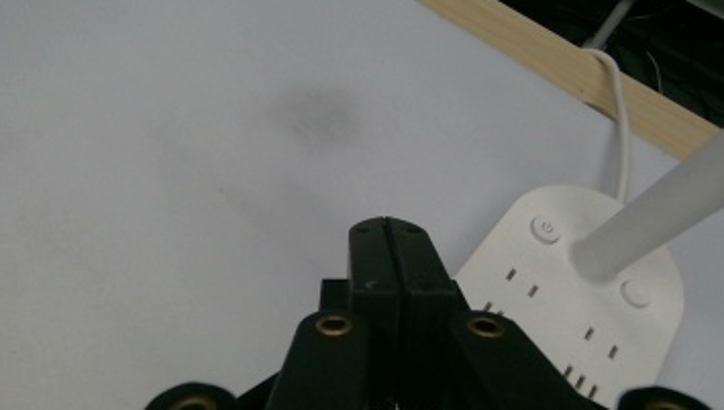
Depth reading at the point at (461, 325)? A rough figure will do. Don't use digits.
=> Seven centimetres.
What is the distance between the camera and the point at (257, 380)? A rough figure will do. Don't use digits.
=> Twenty-one centimetres.
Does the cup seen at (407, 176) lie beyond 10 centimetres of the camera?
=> Not found.
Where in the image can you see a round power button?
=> (545, 229)
